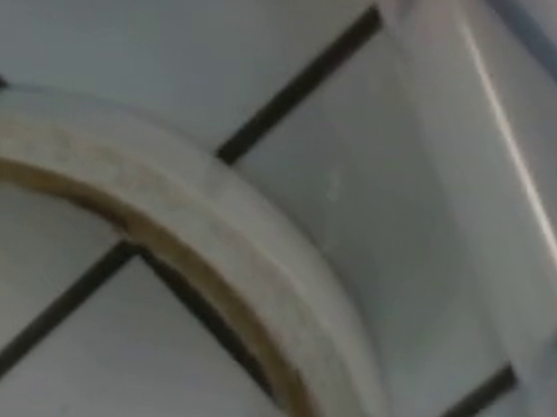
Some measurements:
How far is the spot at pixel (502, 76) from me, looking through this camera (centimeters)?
Approximately 12.8 centimeters.
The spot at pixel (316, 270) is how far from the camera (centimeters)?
Approximately 13.7 centimeters.
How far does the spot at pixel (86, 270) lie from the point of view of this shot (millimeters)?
Approximately 150 millimeters.
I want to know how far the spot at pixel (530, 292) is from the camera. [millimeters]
Approximately 133 millimeters.
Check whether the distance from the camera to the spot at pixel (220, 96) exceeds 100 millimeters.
Yes.
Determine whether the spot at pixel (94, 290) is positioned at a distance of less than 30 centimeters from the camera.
Yes.
